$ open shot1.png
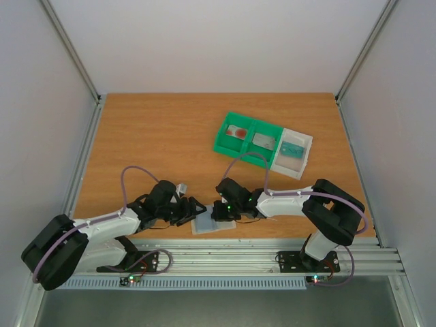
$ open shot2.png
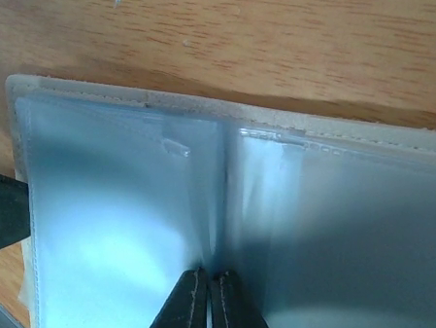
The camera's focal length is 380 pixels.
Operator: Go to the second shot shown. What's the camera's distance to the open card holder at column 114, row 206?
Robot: 10.3 centimetres.
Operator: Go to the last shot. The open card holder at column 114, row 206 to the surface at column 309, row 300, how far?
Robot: 5.5 centimetres.
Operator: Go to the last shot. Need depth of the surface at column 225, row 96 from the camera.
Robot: 8.5 centimetres.
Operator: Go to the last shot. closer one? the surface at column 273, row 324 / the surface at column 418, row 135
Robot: The surface at column 418, row 135.
